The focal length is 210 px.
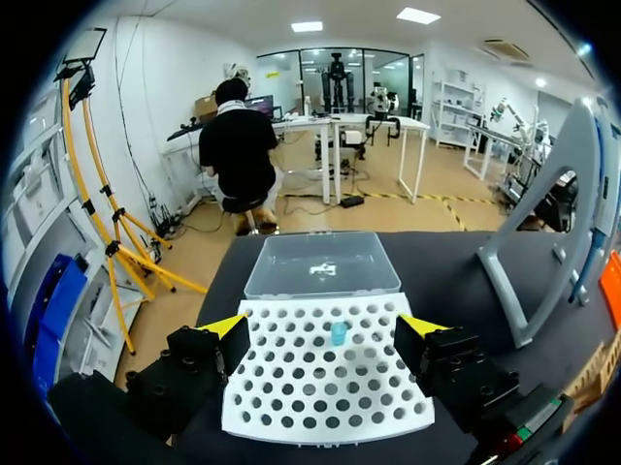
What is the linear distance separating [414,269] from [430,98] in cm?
481.9

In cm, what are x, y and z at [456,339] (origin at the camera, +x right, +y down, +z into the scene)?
(6.3, 4.5, 7.2)

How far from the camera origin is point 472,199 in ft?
6.08

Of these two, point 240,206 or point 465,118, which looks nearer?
point 240,206

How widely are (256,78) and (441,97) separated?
4.30 meters

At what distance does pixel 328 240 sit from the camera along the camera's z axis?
0.797ft

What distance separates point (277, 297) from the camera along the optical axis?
15.3 centimetres

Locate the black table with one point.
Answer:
[441, 266]

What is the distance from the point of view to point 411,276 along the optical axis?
23.9 centimetres

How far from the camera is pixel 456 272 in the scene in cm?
23.6

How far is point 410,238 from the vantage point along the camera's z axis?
0.29m

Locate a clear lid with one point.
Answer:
(323, 263)

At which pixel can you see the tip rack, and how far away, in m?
(320,392), 0.097 m

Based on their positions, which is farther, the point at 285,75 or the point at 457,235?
the point at 285,75

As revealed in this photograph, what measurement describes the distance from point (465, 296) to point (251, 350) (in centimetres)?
24.3

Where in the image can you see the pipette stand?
(519, 281)

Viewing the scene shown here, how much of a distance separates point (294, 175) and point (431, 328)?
2.42 m

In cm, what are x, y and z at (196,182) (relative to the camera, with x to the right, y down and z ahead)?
(-147.5, -71.5, 205.2)

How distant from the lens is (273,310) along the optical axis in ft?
0.47

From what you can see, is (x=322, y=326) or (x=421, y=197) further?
(x=421, y=197)

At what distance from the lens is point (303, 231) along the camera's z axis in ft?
5.13
